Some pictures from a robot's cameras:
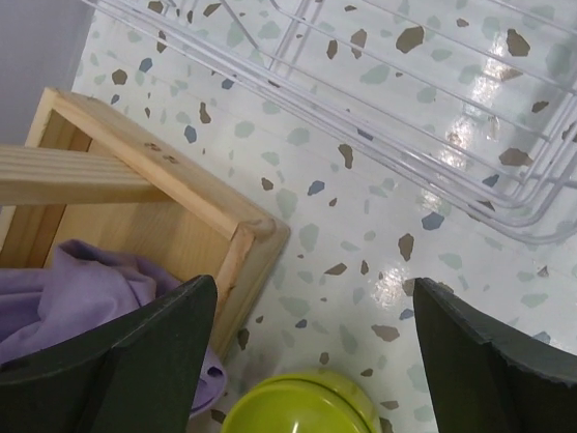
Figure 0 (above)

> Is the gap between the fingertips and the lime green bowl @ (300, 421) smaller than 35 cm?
yes
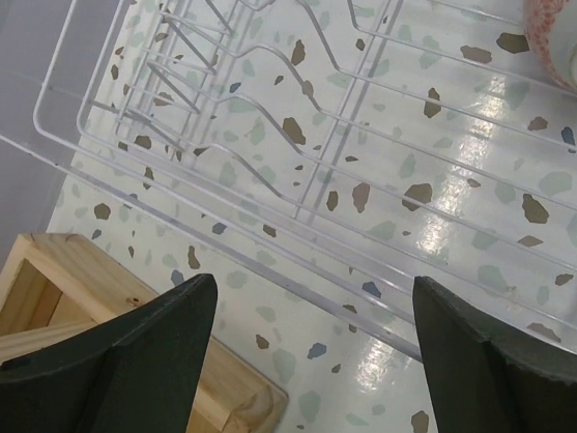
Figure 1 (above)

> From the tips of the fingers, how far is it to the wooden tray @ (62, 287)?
approximately 23.8 cm
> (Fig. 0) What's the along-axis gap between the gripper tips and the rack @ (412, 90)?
approximately 17.6 cm
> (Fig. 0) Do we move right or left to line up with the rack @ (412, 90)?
right
